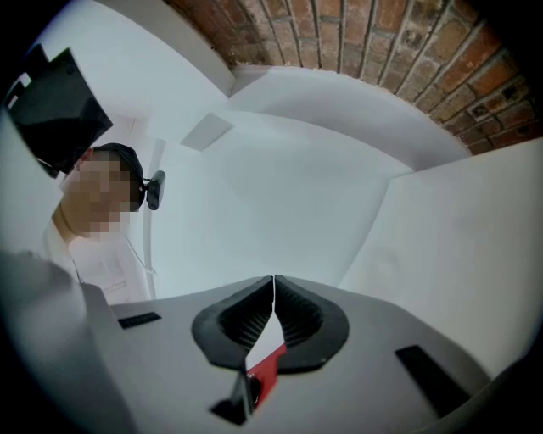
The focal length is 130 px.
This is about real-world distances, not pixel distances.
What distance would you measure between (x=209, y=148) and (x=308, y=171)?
0.555m

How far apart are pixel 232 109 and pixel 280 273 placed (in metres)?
0.724

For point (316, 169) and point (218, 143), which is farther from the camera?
point (218, 143)

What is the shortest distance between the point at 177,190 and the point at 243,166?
53.6cm

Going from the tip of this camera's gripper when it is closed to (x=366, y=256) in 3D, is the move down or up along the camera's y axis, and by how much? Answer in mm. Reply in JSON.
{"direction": "down", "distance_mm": 89}

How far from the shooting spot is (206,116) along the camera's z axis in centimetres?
44.8

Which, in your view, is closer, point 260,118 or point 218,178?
point 260,118

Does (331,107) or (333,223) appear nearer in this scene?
(331,107)

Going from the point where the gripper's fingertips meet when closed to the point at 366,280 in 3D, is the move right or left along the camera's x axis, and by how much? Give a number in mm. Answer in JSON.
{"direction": "right", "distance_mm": 303}

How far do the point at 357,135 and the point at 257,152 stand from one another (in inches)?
15.94

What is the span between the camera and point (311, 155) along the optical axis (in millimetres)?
469

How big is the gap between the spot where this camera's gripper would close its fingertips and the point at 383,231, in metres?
0.429

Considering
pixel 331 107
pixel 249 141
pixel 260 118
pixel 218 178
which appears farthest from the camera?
pixel 218 178

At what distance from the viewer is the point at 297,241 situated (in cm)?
52.8

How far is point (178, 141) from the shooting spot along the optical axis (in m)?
0.505

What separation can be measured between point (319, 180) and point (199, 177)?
0.637m

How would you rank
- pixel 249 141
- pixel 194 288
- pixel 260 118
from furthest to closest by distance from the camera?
pixel 194 288
pixel 249 141
pixel 260 118

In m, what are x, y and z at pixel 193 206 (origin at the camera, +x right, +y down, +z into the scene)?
(-0.471, -0.057, 0.705)

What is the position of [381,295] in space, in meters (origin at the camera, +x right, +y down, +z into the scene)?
(0.331, 0.241, 0.279)

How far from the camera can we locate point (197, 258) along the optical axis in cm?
74.9

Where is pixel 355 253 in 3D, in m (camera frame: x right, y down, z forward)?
(0.338, 0.154, 0.451)

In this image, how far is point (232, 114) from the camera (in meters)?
0.437

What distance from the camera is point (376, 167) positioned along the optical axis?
0.365 m

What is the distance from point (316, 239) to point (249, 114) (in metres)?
0.549

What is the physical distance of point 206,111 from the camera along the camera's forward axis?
43.5 cm

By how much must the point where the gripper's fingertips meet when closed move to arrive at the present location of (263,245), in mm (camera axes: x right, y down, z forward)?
(-32, 84, 474)

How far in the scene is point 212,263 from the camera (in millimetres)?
704
